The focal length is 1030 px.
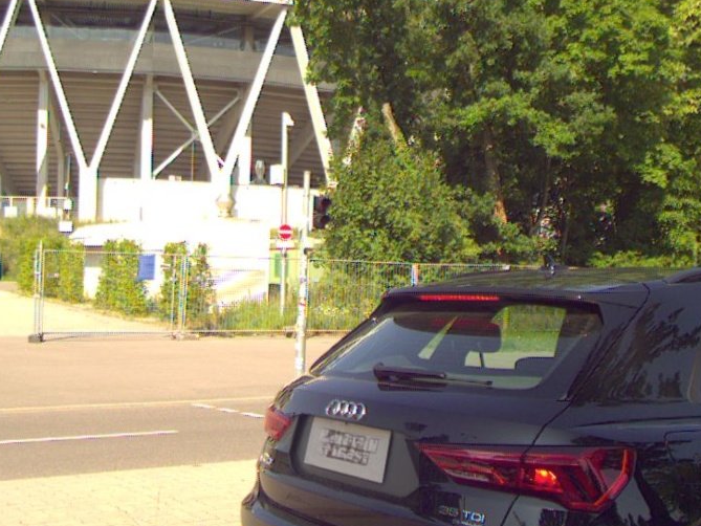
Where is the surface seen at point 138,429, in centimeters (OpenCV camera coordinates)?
(-223, 168, 1060)

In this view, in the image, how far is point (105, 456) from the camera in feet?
28.6

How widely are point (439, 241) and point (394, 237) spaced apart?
1.31 metres

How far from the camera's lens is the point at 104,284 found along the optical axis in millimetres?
34148

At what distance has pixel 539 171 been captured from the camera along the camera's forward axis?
36920 millimetres

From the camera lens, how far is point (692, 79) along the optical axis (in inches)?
1560

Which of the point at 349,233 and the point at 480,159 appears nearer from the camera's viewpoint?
the point at 349,233

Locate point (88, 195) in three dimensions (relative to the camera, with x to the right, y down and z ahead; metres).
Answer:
(-19.37, -4.79, 74.51)

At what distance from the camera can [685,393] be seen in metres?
3.31

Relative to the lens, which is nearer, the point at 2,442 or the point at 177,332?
the point at 2,442

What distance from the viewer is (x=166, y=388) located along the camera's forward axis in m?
15.2

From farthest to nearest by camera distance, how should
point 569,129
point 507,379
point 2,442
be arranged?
1. point 569,129
2. point 2,442
3. point 507,379

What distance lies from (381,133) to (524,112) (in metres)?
9.11

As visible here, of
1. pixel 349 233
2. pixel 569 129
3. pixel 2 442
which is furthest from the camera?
pixel 569 129

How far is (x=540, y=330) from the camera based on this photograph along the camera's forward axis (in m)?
3.44

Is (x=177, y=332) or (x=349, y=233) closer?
(x=177, y=332)

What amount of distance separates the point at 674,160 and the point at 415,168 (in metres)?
13.6

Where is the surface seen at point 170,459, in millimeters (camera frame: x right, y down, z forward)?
(-1386, 1445, 7757)

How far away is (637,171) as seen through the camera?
3634 cm

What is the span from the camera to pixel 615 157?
3865 cm

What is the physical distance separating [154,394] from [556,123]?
20.4 meters

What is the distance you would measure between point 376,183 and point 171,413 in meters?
19.3

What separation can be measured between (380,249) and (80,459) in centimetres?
2241
